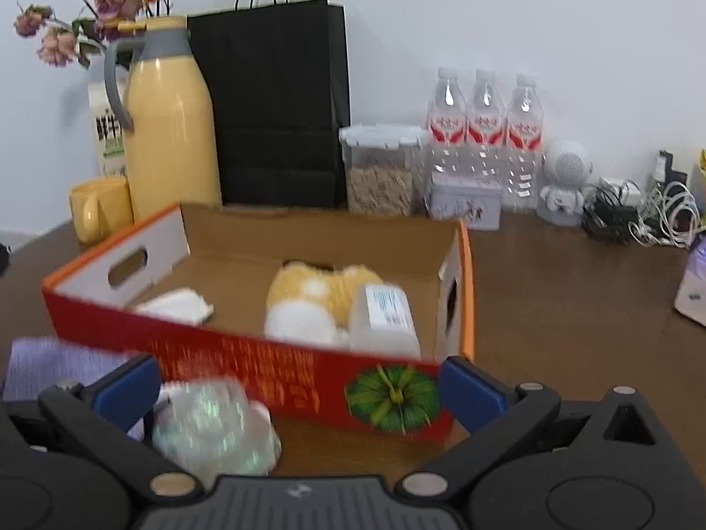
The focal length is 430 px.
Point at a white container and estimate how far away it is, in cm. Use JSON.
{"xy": [381, 329], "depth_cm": 25.5}
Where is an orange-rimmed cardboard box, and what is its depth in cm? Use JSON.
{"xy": [228, 253], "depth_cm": 51.2}
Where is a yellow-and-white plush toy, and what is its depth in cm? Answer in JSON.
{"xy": [307, 303], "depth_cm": 31.6}
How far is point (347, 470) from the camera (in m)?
0.236
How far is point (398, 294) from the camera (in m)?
0.298
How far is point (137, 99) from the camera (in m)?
0.529
